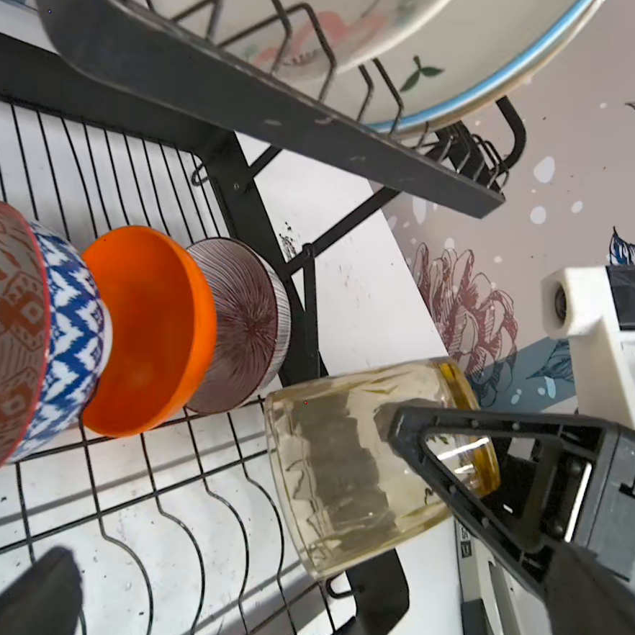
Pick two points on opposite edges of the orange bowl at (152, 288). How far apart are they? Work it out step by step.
Physical size ≈ 10.5 cm
Edge pixels: (149, 228), (149, 429)
Apparent size = 429 - 228 = 201 px
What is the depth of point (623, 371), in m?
0.218
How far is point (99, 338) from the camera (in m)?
0.222
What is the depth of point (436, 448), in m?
0.201
